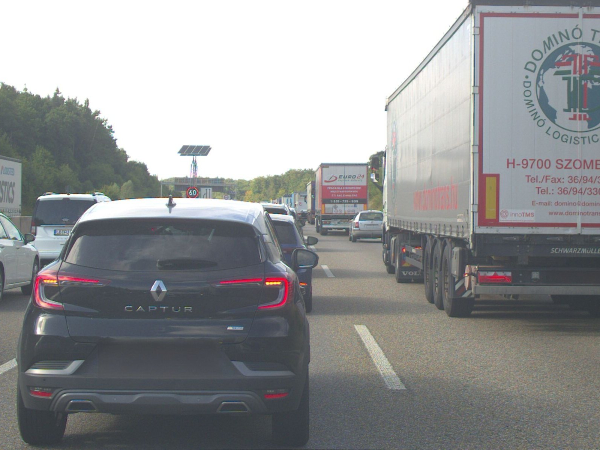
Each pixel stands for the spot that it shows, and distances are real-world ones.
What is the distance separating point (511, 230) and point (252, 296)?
26.3 ft

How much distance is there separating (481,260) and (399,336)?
2011 mm

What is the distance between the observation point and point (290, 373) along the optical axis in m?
7.35

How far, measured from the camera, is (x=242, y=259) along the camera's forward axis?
7.69m

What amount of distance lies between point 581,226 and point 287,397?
27.3ft

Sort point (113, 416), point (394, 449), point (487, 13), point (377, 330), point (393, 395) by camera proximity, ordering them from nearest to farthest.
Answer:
point (113, 416)
point (394, 449)
point (393, 395)
point (487, 13)
point (377, 330)

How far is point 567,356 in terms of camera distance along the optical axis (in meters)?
13.6

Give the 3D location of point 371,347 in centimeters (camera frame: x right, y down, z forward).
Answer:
(78, 133, 1405)

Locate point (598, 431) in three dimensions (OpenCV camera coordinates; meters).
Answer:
(2.07, 1.42, 8.93)

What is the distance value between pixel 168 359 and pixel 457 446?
2.10m

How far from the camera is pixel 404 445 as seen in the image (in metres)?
8.21

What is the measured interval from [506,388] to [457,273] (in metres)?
7.19

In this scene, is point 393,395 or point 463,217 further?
point 463,217

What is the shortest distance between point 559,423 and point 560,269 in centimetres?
728

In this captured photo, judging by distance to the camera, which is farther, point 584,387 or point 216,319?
point 584,387

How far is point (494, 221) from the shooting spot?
585 inches

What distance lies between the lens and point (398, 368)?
1220 centimetres

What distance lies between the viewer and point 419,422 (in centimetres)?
912

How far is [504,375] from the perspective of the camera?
11.9 meters

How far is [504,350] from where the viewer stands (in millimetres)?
14396

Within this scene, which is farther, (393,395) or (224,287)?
(393,395)

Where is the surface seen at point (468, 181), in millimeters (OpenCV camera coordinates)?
(1985, -503, 15085)

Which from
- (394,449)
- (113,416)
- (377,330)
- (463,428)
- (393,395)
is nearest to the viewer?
(113,416)
